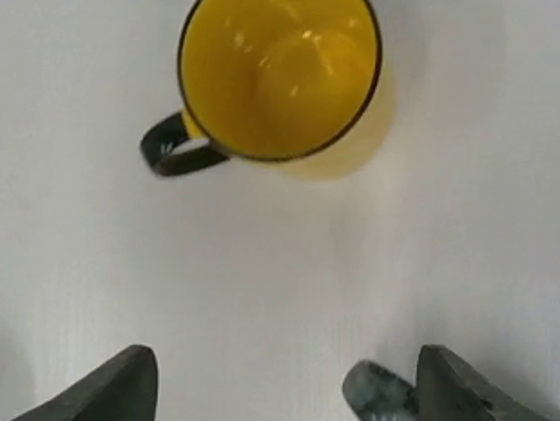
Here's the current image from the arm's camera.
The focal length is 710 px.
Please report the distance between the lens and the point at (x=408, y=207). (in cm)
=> 36.3 centimeters
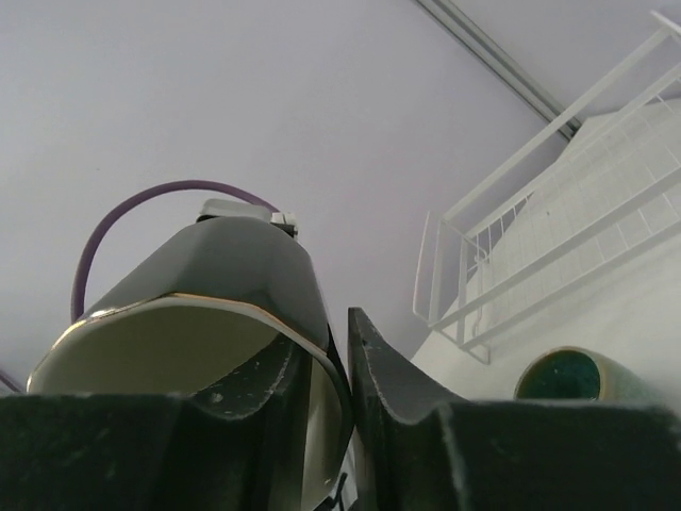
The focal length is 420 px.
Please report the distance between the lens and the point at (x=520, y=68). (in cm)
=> 75.1 centimeters
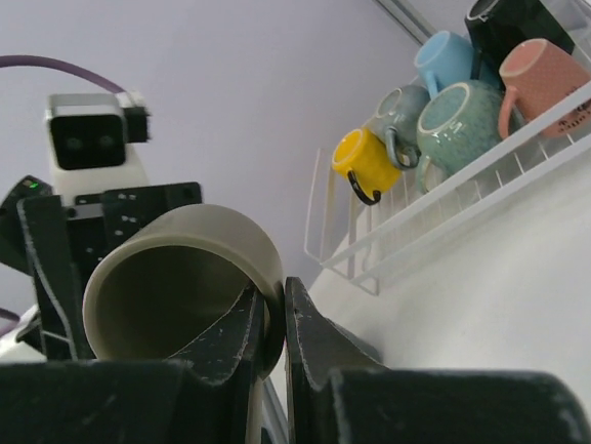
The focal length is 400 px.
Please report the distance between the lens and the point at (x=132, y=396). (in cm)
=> 3.2 centimeters
